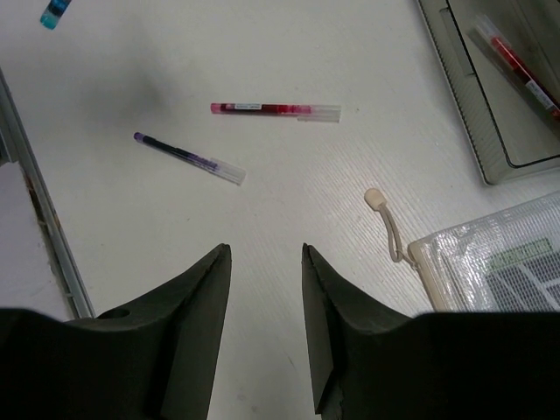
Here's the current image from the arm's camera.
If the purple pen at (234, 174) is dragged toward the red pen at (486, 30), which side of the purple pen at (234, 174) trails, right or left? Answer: Left
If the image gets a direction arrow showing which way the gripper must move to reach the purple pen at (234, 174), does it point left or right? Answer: Left
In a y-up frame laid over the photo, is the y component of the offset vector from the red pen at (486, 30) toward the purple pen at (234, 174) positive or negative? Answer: Negative
